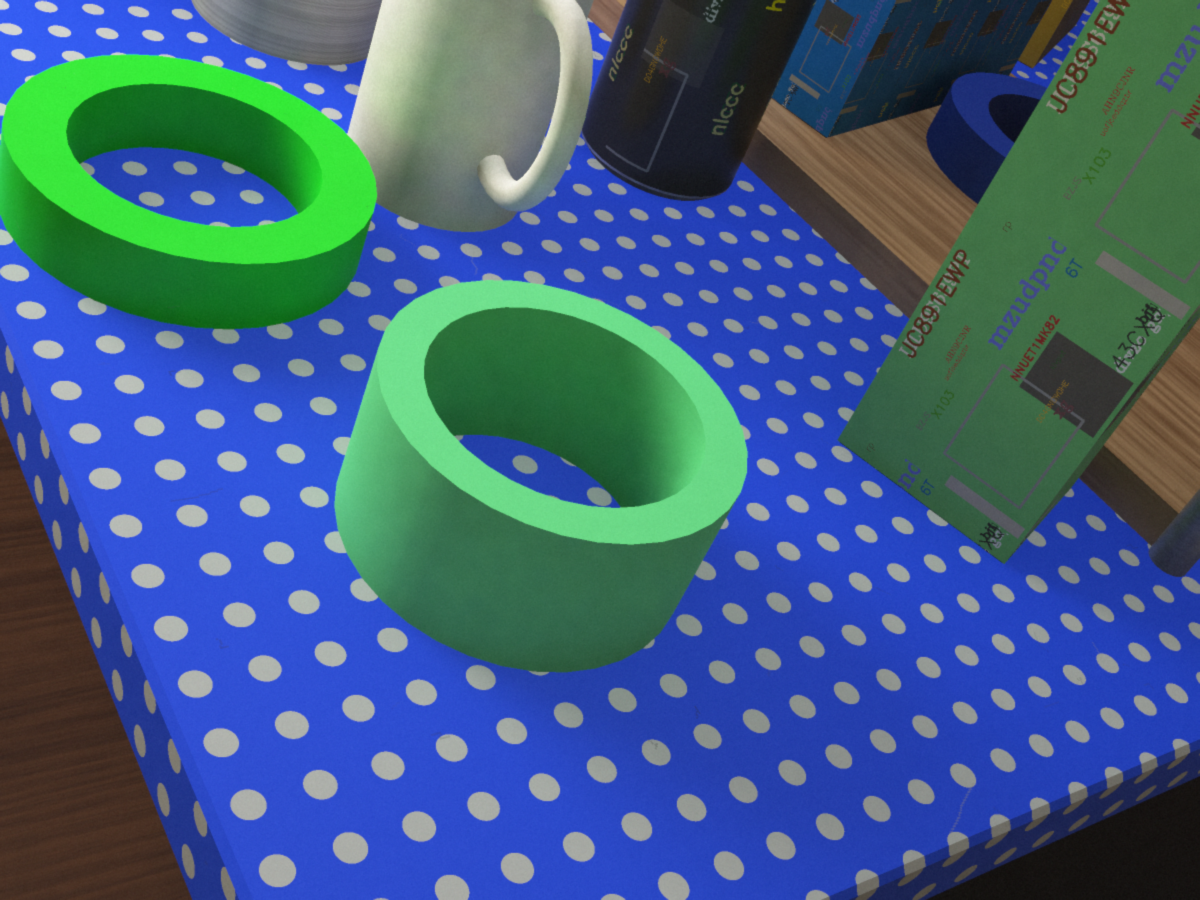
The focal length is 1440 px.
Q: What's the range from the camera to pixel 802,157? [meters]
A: 0.598
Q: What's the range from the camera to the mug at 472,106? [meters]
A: 0.466
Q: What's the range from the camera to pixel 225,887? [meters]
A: 0.298
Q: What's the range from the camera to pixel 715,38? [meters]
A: 0.519
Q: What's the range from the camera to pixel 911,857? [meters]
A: 0.359
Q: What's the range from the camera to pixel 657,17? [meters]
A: 0.525
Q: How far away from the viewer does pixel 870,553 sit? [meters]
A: 0.444
